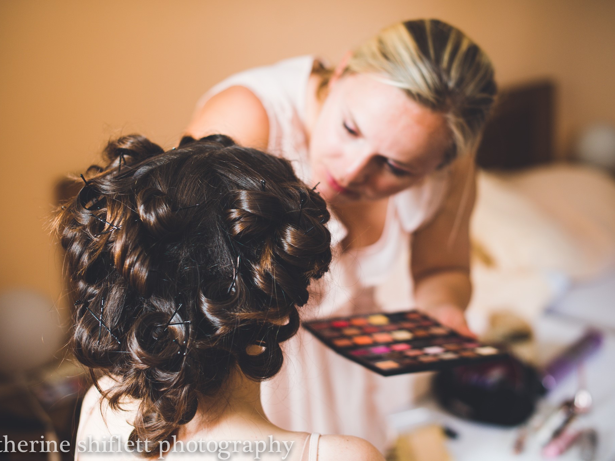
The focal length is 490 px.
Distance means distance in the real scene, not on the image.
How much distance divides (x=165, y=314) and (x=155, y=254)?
0.06 metres

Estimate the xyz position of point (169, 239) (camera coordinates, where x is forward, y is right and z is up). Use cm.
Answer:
(46, -13, -1)

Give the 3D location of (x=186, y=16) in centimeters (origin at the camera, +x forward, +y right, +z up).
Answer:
(120, -30, 53)

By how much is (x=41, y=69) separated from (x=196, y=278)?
826 millimetres

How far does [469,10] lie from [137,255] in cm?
193

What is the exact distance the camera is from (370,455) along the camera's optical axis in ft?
1.68

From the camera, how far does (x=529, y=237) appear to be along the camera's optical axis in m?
1.72

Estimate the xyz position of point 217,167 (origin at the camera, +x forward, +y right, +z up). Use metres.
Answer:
(0.50, -0.09, 0.06)

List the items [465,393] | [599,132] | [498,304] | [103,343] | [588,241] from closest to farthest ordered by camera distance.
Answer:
[103,343], [465,393], [498,304], [588,241], [599,132]

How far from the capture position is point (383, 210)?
1041 millimetres

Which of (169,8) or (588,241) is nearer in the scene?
(169,8)

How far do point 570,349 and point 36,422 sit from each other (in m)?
1.41

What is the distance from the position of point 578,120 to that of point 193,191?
291cm

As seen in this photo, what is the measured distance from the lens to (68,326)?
1.10 meters

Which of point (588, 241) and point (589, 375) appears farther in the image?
point (588, 241)

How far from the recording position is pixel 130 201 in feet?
1.55

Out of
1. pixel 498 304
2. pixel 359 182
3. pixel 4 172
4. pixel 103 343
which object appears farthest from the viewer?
pixel 498 304

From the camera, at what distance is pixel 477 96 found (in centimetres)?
76

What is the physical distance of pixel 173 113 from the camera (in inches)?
48.9

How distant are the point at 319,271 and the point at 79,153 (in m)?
0.84

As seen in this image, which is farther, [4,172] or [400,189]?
[4,172]

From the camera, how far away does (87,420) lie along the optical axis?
608mm

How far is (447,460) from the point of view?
1081 mm
